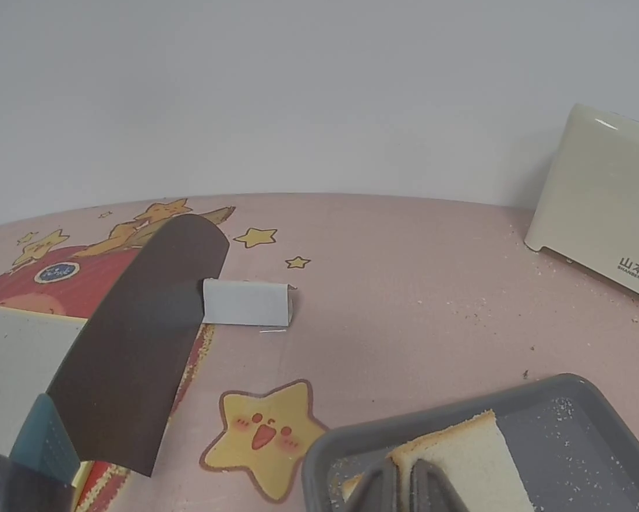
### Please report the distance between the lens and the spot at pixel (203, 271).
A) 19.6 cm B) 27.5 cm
A) 19.6 cm

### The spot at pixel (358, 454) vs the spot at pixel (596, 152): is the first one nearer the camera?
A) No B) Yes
B) Yes

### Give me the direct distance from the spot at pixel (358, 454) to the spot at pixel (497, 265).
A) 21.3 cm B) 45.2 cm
A) 21.3 cm

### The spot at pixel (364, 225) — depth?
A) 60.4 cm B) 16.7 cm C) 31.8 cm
C) 31.8 cm

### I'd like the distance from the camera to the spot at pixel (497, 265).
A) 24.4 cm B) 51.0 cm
A) 24.4 cm

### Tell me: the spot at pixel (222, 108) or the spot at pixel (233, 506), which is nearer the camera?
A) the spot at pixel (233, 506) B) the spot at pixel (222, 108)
A) the spot at pixel (233, 506)

